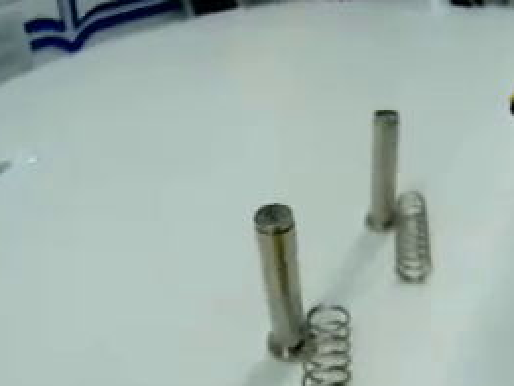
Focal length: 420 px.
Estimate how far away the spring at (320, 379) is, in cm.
14.3
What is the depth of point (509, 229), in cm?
20.0
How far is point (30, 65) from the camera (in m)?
0.765
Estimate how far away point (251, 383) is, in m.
0.135
